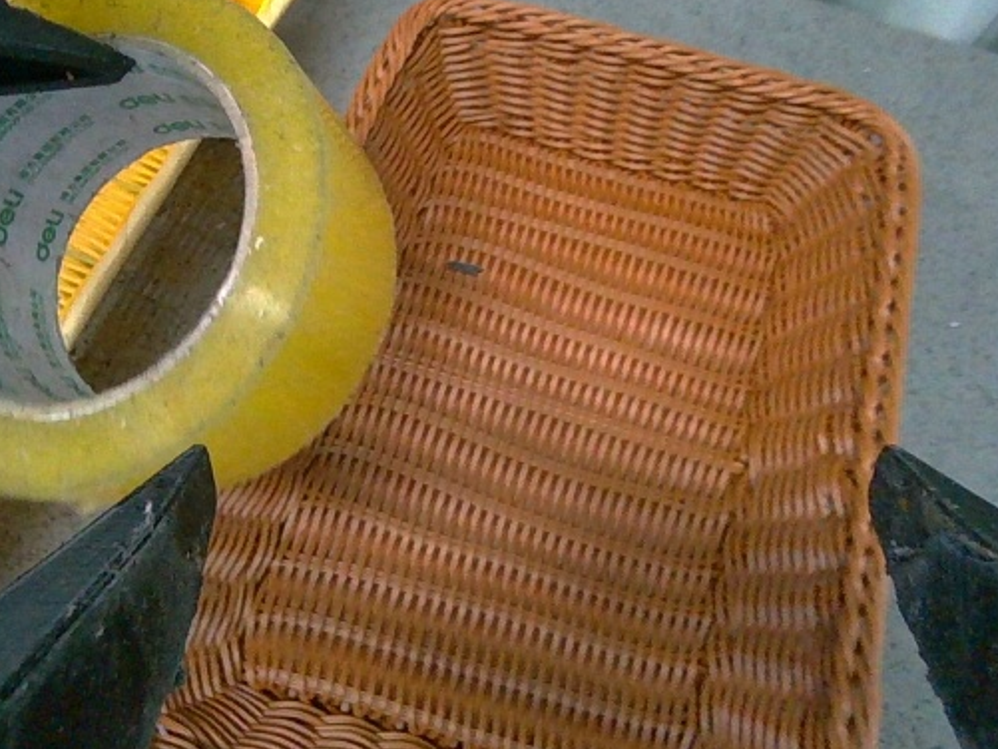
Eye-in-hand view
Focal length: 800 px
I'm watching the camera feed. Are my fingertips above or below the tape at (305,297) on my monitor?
below
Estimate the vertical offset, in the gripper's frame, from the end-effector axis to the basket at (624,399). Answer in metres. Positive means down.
0.144
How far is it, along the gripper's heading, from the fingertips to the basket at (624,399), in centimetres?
19.9
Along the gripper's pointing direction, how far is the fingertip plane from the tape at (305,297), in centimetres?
5.1
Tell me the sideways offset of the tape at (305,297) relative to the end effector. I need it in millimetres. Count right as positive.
-37
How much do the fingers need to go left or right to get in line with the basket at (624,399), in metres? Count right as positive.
0.061
